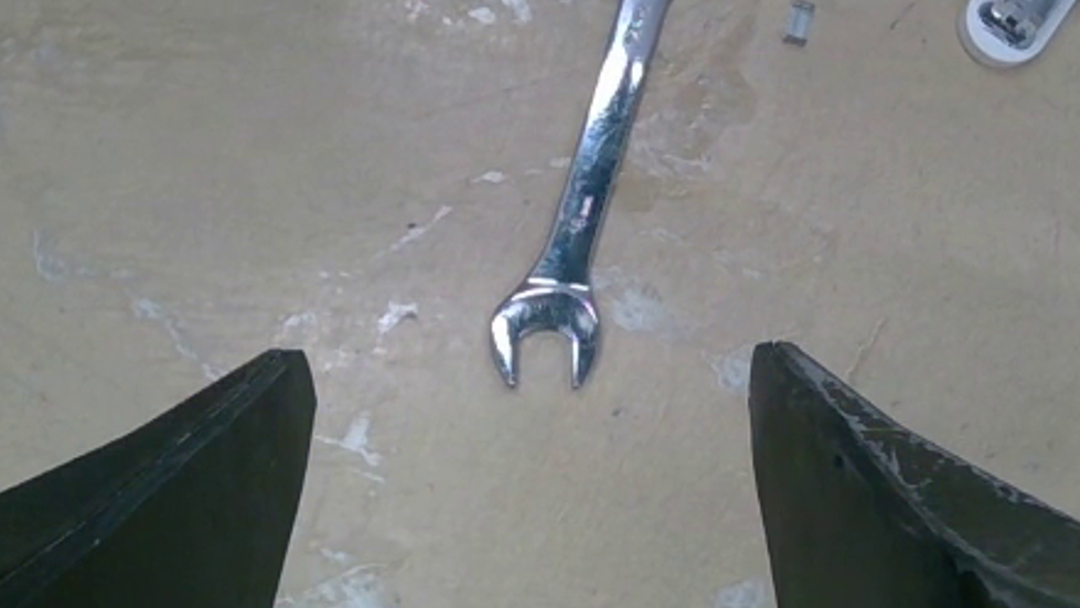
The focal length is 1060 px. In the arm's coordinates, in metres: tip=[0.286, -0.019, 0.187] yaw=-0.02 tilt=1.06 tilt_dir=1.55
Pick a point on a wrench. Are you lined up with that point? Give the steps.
Wrench: pixel (544, 306)
Where the gripper would land if it went straight down: (549, 401)
Error right in the picture ≈ -0.002 m
Error up in the picture ≈ 0.028 m
Picture right, in the arm's axes = (cos(yaw), sin(yaw)) = (cos(-0.02), sin(-0.02)) = (1.000, -0.020)
Picture up, in the arm's axes = (-sin(yaw), cos(yaw)) = (0.020, 1.000)
Move = error right · picture right + error up · picture up = -0.002 · (1.000, -0.020) + 0.028 · (0.020, 1.000) = (-0.001, 0.028) m
Target = tip + move = (0.286, -0.019) + (-0.001, 0.028) = (0.285, 0.009) m
Length of the move = √((-0.001)² + 0.028²) = 0.028 m
Lined up (within 0.02 m)? 0.028 ≥ 0.02, so no
